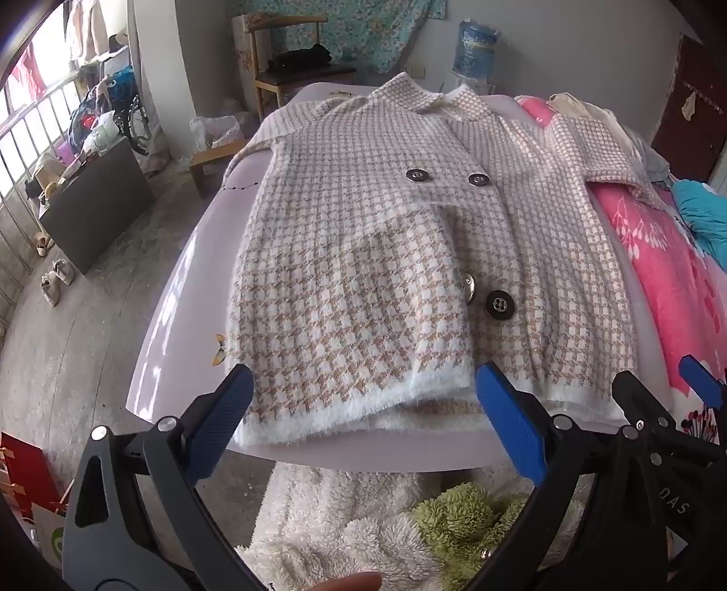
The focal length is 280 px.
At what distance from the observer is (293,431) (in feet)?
0.56

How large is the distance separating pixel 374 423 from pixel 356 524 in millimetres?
84

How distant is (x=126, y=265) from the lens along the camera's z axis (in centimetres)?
85.3

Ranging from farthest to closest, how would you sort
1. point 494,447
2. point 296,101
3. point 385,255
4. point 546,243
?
point 296,101, point 546,243, point 385,255, point 494,447

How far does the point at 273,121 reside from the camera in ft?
1.38

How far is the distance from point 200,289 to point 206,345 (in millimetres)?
61

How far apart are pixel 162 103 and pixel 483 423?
6.057 ft

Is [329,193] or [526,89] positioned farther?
[526,89]

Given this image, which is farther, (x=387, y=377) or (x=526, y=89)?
(x=526, y=89)

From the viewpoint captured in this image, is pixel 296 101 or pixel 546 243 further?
pixel 296 101

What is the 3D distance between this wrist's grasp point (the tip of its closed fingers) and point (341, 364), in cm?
6.6

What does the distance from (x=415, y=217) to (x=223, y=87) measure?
1732 millimetres

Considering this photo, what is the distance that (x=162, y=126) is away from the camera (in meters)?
1.09

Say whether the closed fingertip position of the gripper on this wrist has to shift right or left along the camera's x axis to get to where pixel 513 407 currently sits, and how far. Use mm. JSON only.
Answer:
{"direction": "right", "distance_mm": 48}

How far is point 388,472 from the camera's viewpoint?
0.17 m

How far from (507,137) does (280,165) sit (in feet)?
1.38

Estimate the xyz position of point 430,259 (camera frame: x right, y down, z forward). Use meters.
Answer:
(0.052, -0.025, 0.218)

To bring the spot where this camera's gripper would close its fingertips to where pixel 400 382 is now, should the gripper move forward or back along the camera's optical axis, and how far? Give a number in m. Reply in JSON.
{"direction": "forward", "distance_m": 0.048}

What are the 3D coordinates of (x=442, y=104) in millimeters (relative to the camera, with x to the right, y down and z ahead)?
(161, -389, 478)

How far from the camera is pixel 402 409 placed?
176mm

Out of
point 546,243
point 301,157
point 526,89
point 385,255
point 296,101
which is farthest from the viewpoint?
point 526,89

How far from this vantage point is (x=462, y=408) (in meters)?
0.18

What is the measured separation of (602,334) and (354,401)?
25.4 cm

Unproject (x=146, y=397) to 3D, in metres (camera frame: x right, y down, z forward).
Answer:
(-0.204, 0.099, 0.187)

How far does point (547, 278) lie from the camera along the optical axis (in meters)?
0.24

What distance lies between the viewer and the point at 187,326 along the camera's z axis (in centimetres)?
22.5

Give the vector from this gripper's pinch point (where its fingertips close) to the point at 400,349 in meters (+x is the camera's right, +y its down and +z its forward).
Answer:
(0.025, 0.007, 0.063)
